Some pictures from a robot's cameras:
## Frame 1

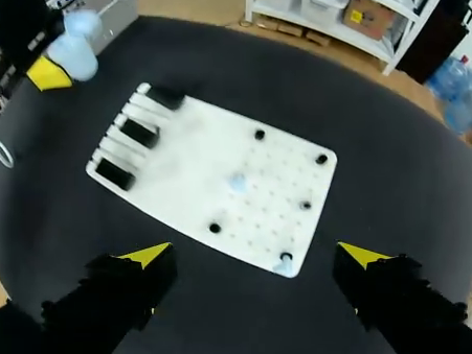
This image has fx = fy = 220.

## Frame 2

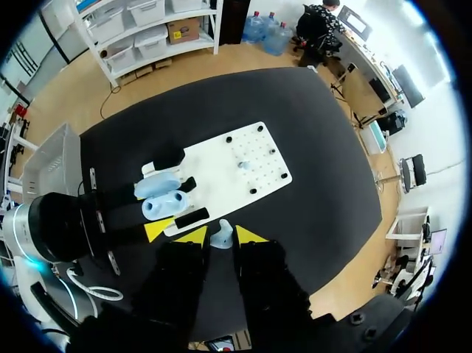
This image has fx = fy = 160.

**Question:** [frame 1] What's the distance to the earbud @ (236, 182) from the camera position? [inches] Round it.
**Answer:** 9 inches

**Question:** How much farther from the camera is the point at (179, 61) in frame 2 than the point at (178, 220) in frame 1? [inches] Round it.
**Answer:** 41 inches

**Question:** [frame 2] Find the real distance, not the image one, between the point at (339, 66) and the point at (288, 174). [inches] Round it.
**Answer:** 109 inches

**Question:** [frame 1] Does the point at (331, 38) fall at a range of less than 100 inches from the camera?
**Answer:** Yes

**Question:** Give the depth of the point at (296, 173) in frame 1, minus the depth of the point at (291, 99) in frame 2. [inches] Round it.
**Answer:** -6 inches

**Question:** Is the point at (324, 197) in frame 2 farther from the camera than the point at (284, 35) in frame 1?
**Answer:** No

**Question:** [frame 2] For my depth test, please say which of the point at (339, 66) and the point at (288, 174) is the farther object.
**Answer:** The point at (339, 66)

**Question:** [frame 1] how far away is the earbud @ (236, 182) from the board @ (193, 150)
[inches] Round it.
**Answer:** 3 inches

